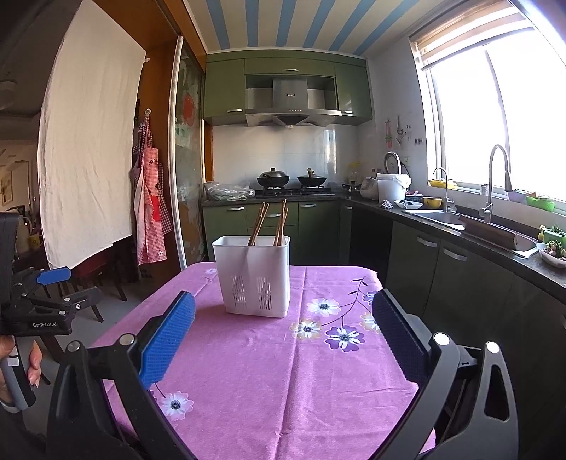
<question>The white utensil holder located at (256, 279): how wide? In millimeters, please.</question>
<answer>Maybe 139 mm.</answer>
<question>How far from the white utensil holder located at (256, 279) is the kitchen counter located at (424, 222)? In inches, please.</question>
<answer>It comes to 33.4 in.</answer>
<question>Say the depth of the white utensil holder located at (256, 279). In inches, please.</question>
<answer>Roughly 15.7 in.</answer>
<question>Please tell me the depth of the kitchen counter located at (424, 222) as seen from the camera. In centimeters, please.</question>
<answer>It's 84.7 cm away.</answer>
